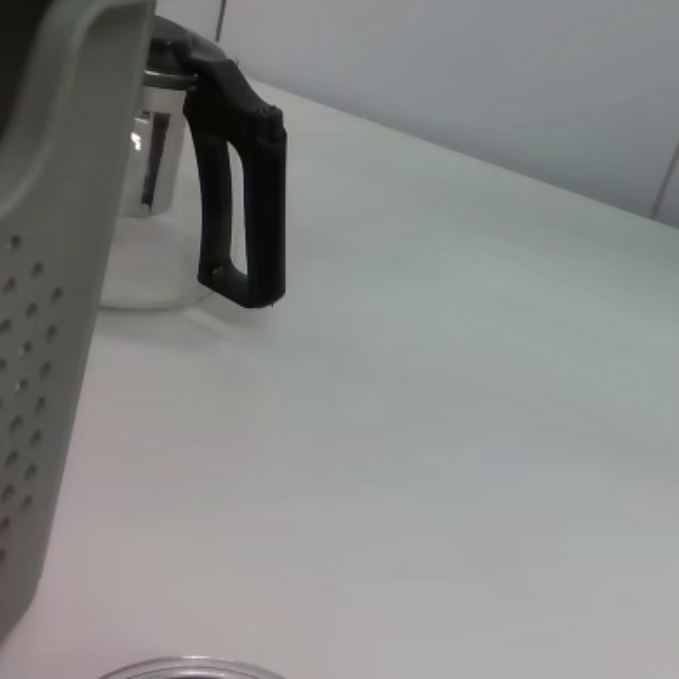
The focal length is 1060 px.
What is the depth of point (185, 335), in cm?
48.6
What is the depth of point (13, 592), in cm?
28.5
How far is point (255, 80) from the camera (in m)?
0.885
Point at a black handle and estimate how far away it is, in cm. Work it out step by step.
Pixel: (227, 115)
Edge pixels: (226, 58), (253, 307)
Size in pixels = sqrt((253 - 226)^2 + (307 - 58)^2) = 250 px
Physical size: about 11.0 cm
Depth = focal length * physical size / size in pixels = 1060 * 11.0 / 250 = 46.6 cm
